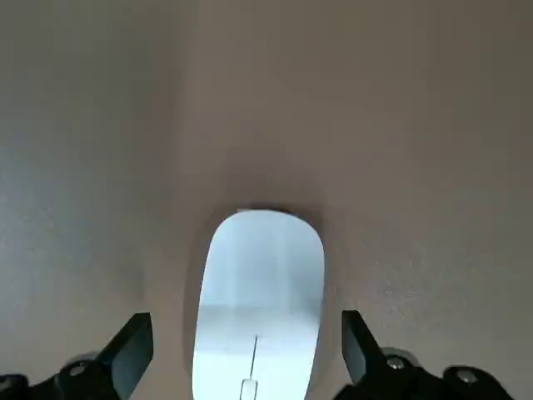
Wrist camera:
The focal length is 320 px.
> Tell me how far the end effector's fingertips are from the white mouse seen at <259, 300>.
about 9 mm
